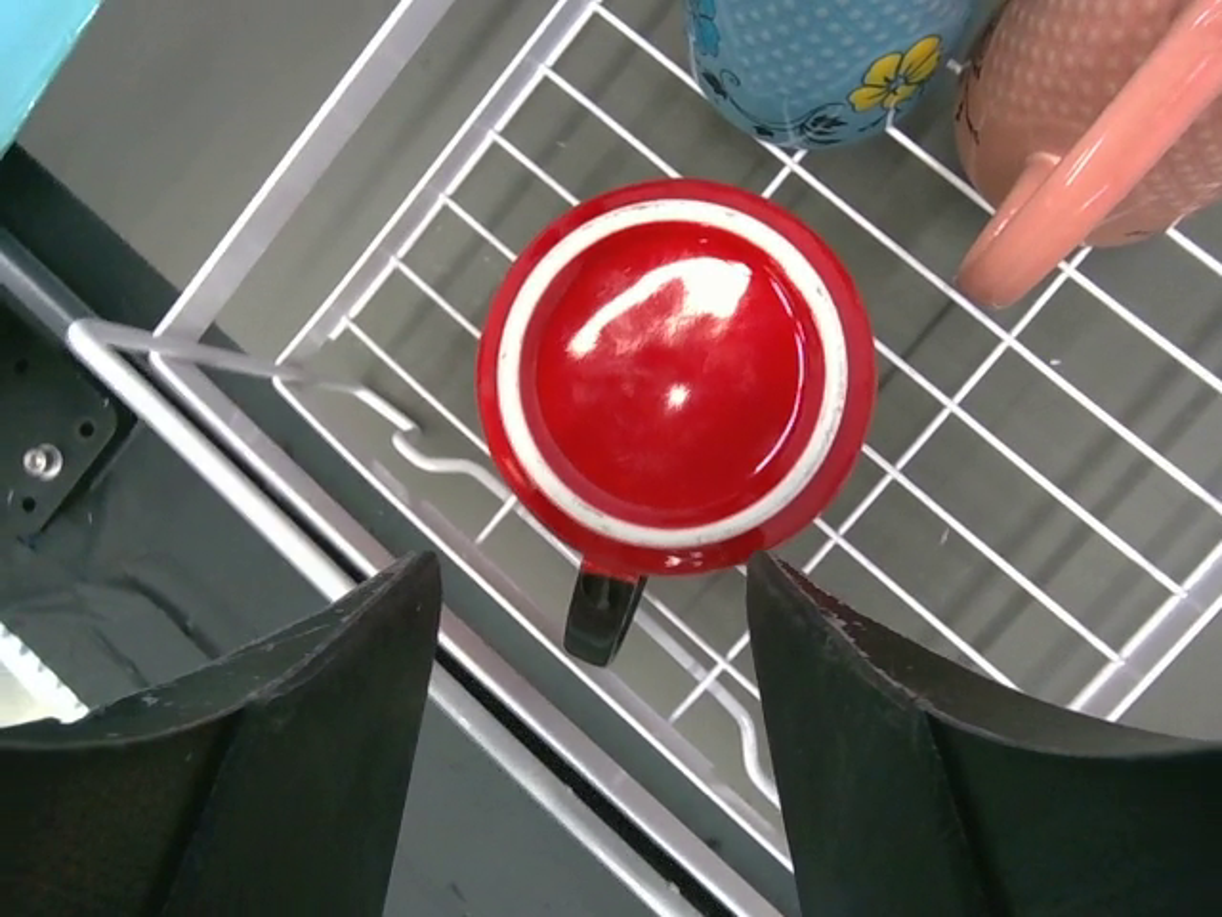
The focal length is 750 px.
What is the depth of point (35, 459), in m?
0.30
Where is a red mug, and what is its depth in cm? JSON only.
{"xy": [676, 362], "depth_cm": 15.1}
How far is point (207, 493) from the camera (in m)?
0.30
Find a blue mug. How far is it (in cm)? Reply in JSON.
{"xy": [808, 75], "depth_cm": 18.8}
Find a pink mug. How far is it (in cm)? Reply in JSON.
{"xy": [1110, 115], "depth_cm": 14.3}
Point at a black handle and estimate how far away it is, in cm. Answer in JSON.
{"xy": [604, 602], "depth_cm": 18.0}
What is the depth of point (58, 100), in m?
0.31
